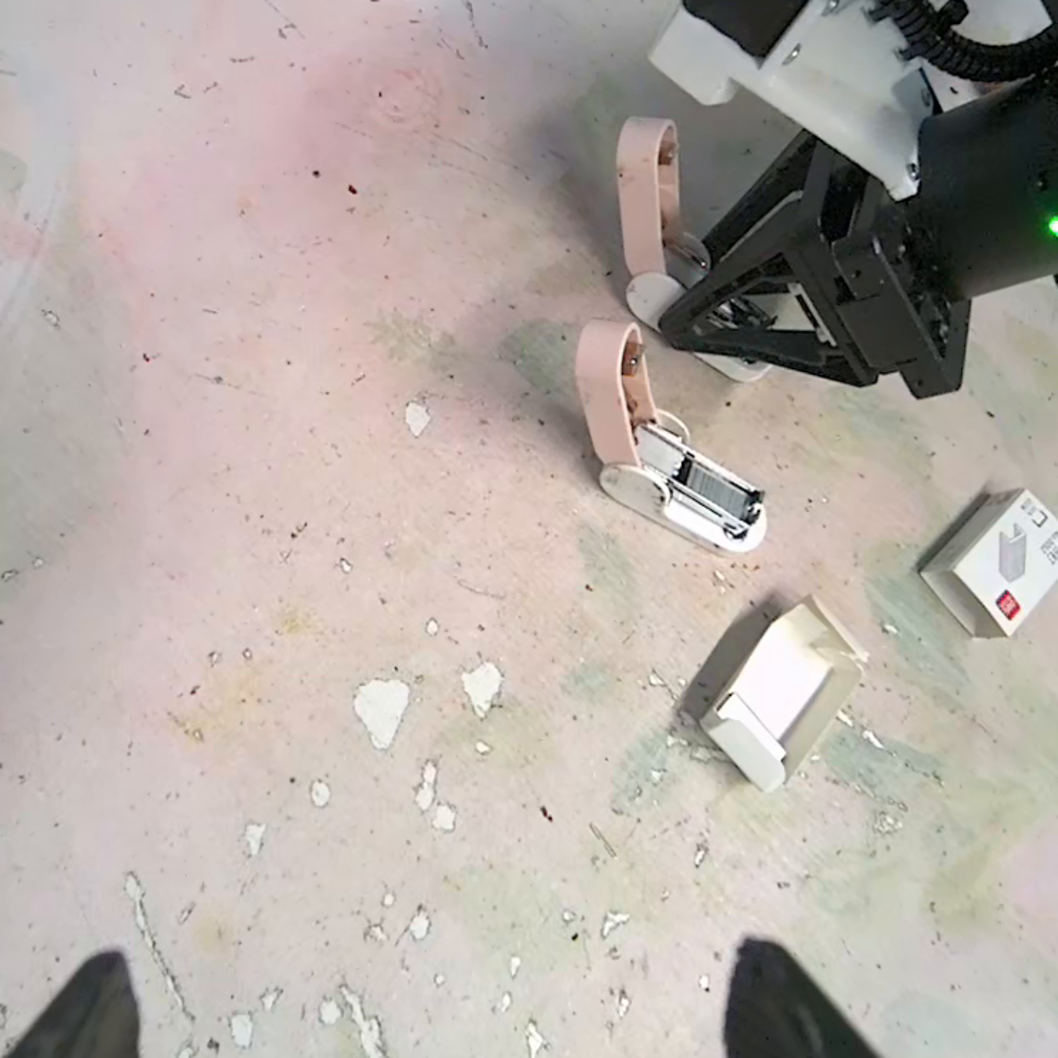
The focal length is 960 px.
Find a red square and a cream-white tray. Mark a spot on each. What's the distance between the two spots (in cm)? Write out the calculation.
Red square: at (1001, 559), depth ≈ 36.8 cm
Cream-white tray: at (776, 692), depth ≈ 34.4 cm
Difference across the image ≈ 10.4 cm
Depth difference = 36.8 − 34.4 = 2.4 cm
Straight-line distance = √(difference across the image² + depth difference²) = √(10.4² + 2.4²) = 10.7 cm
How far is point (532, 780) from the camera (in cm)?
31.9
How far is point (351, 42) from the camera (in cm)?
41.8
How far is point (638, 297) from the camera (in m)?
0.39
